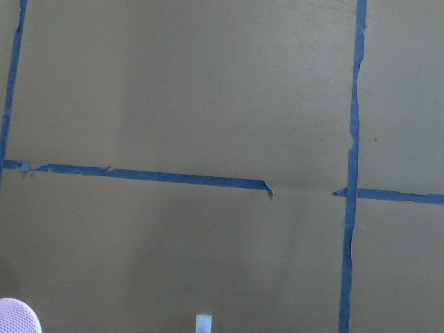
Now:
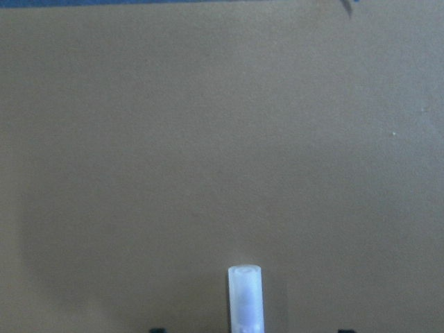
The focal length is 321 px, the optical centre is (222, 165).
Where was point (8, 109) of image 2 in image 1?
[109, 223]
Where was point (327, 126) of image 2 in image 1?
[253, 252]
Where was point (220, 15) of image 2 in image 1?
[210, 192]
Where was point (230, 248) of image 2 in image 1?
[199, 305]
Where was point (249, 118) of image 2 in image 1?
[216, 243]
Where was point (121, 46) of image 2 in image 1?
[162, 201]
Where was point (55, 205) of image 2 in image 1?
[123, 271]
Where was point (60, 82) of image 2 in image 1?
[133, 214]
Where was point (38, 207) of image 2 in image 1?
[115, 271]
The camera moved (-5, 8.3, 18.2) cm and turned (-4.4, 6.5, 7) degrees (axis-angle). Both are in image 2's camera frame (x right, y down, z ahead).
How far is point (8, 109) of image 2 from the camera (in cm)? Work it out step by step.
In image 1: (109, 223)
Lens distortion: small
With the camera's turn undone = (109, 223) rotated by (4.4, -6.5, -7) degrees = (75, 216)
Parallax in y = 216 − 109 = 107 px
Pixels from centre = 216 − 165 = 51 px
Depth = (focal length × move down − pixels from centre × move ahead) / parallax = (321 × 8.3 − 51 × 18.2) / 107 = (2664.3 − 928.2) / 107 = 1736.1 / 107 = 16.2 cm
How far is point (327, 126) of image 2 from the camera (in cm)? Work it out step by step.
In image 1: (253, 252)
Lens distortion: small
With the camera's turn undone = (253, 252) rotated by (4.4, -6.5, -7) degrees = (225, 224)
Parallax in x = 225 − 327 = -102 px
Pixels from centre = 225 − 222 = 3 px
Depth = (focal length × move right − pixels from centre × move ahead) / parallax = (321 × (-5) − 3 × 18.2) / (-102) = (-1605 − 54.6) / (-102) = -1659.6 / (-102) = 16.3 cm
